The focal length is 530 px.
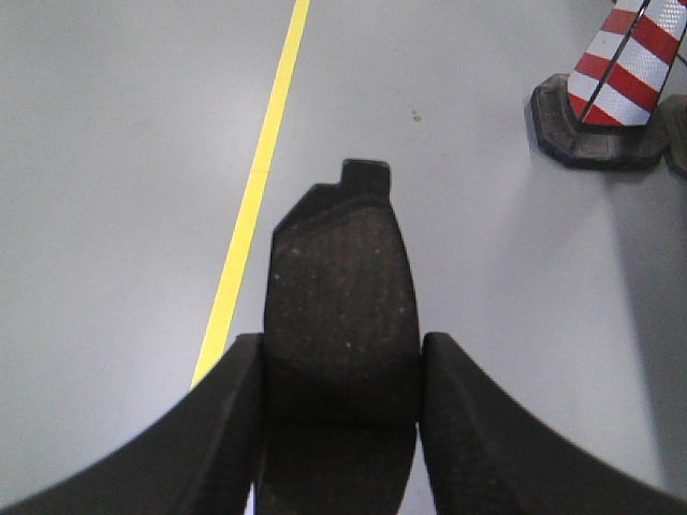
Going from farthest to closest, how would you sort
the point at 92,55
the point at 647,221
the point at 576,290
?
1. the point at 92,55
2. the point at 647,221
3. the point at 576,290

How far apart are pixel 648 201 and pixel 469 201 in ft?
1.527

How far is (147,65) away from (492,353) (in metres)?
1.189

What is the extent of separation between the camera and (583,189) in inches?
53.82

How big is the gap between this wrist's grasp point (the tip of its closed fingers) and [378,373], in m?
0.013

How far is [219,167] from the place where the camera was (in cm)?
129.3

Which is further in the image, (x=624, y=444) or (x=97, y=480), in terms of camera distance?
(x=624, y=444)

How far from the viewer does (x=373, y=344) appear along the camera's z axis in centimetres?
13.1

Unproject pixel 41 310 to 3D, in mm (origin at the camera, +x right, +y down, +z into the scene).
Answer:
(-597, 136, 1062)

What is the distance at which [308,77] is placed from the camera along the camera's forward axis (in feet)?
4.982

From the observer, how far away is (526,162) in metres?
1.398

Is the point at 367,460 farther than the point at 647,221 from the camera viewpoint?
No

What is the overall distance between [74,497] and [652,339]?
50.08 inches

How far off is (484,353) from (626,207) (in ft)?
1.920

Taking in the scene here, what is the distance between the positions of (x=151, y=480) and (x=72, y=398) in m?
1.057

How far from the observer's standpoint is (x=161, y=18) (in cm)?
162.3

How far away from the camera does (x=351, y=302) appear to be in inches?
5.28

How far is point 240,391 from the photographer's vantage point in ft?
0.352

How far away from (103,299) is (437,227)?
737mm

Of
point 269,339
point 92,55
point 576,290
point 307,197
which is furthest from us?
point 92,55

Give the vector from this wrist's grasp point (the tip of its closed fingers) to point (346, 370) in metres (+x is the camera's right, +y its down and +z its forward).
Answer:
(0.001, 0.001, 0.009)

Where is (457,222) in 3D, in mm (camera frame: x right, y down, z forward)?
(270, -45, 1255)

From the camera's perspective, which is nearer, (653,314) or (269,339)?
(269,339)

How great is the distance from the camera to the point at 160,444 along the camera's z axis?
0.087m

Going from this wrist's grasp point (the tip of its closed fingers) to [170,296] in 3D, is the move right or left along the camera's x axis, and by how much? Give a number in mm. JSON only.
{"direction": "left", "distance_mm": 298}

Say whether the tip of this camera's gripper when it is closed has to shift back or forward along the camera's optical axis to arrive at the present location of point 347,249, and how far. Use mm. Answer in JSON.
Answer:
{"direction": "forward", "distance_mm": 21}

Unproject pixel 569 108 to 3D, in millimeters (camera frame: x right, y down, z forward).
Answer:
(603, -356, 1429)
